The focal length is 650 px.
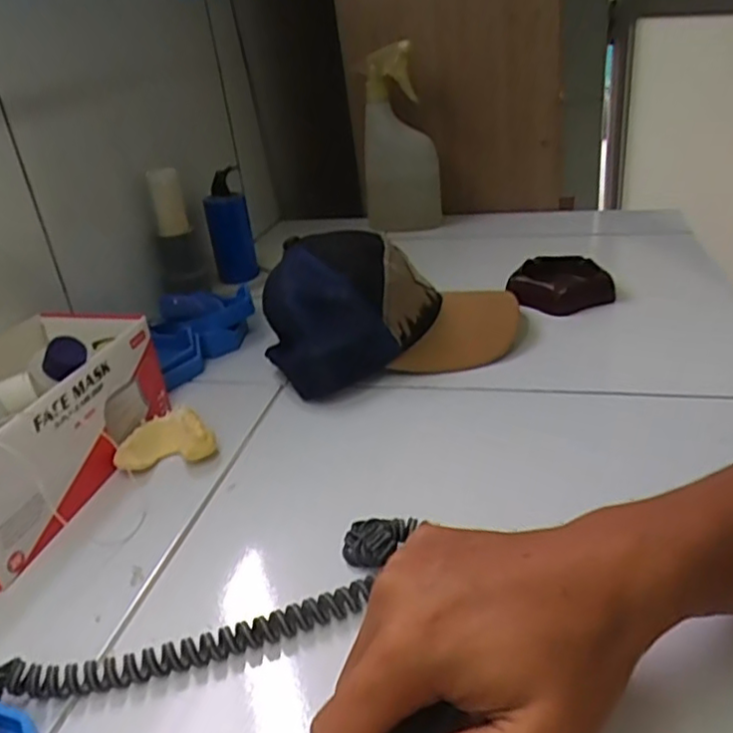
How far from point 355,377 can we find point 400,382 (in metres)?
0.039

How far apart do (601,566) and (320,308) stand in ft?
1.098

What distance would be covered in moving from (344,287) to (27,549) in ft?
0.971

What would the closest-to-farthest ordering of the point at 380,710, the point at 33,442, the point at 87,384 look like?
1. the point at 380,710
2. the point at 33,442
3. the point at 87,384

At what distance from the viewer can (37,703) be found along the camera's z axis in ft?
1.011

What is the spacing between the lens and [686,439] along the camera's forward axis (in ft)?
1.638

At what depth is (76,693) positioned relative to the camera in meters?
0.311

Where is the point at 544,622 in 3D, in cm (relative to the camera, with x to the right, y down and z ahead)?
(6.3, 9.1, 23.1)

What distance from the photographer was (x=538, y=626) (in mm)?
230

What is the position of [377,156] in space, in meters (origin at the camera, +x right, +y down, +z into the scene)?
(0.017, -0.303, 0.939)

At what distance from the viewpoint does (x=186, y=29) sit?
31.84 inches

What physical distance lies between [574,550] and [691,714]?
96 mm

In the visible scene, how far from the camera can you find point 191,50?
82.2 centimetres

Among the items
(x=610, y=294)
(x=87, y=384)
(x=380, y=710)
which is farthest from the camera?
(x=610, y=294)

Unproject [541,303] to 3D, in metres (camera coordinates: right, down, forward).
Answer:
(0.174, -0.063, 0.645)

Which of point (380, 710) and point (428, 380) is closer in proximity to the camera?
point (380, 710)

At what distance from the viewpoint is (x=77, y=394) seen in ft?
1.420

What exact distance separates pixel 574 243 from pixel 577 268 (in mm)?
192

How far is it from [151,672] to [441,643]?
0.540ft

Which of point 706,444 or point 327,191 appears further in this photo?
point 327,191

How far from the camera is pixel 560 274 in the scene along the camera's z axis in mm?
713

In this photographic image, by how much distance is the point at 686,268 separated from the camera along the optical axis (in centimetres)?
98.9
